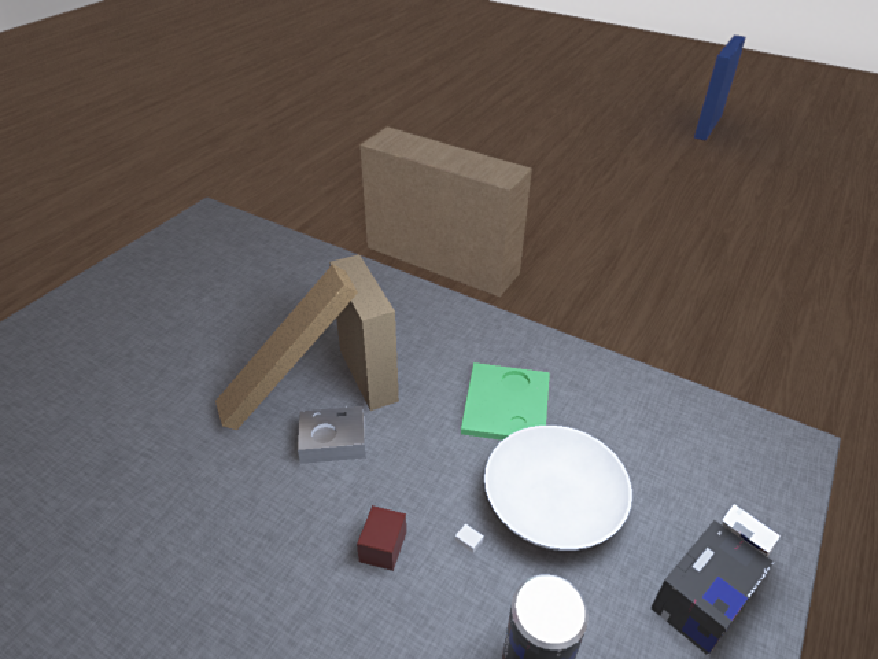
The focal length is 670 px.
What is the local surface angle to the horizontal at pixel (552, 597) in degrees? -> 0
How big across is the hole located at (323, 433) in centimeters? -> 3.1
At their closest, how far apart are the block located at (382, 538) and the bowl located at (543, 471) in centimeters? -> 9.4
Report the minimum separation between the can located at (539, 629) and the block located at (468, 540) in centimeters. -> 9.8
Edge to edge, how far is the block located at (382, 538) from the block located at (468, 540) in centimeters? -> 5.6
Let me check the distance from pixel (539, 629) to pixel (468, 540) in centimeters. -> 19.0
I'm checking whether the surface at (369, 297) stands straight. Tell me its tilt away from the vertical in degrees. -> 90
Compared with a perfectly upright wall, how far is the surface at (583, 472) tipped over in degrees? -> 55
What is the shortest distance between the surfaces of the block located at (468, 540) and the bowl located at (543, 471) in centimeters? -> 2.8
